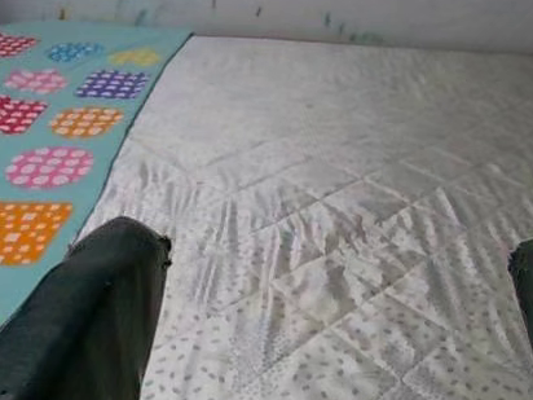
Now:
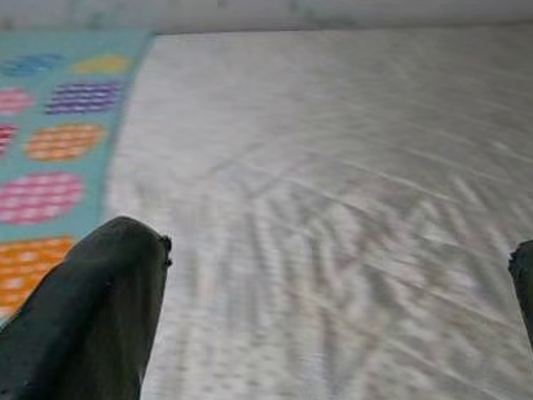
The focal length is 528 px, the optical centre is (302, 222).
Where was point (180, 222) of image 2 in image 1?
[171, 202]
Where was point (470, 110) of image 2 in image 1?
[473, 132]
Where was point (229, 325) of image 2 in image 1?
[190, 296]
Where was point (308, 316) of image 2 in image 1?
[263, 297]
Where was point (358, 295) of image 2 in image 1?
[315, 286]
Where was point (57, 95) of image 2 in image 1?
[90, 80]
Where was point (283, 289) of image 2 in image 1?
[247, 271]
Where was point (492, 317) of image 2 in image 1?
[434, 320]
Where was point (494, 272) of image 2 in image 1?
[451, 281]
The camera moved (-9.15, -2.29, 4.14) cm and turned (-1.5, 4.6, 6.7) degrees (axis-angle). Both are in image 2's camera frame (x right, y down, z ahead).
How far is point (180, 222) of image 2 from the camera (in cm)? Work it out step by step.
Same point in image 1: (171, 202)
Lens distortion: small
With the camera's turn undone = (171, 202) rotated by (1.5, -4.6, -6.7) degrees = (123, 206)
Shift in x = 123 − 180 = -57 px
Pixels from centre = 123 − 302 = -179 px
Depth = (focal length × move right − pixels from centre × move ahead) ÷ shift = (528 × (-9.15) − (-179) × 4.14) ÷ (-57) = (-4831.2 − (-741.06)) ÷ (-57) = -4090.14 ÷ (-57) = 71.8 cm
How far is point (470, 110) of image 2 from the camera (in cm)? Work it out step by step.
Same point in image 1: (473, 132)
Lens distortion: small
With the camera's turn undone = (473, 132) rotated by (1.5, -4.6, -6.7) degrees = (416, 103)
Shift in x = 416 − 470 = -54 px
Pixels from centre = 416 − 302 = 114 px
Depth = (focal length × move right − pixels from centre × move ahead) ÷ shift = (528 × (-9.15) − 114 × 4.14) ÷ (-54) = (-4831.2 − 471.96) ÷ (-54) = -5303.16 ÷ (-54) = 98.2 cm
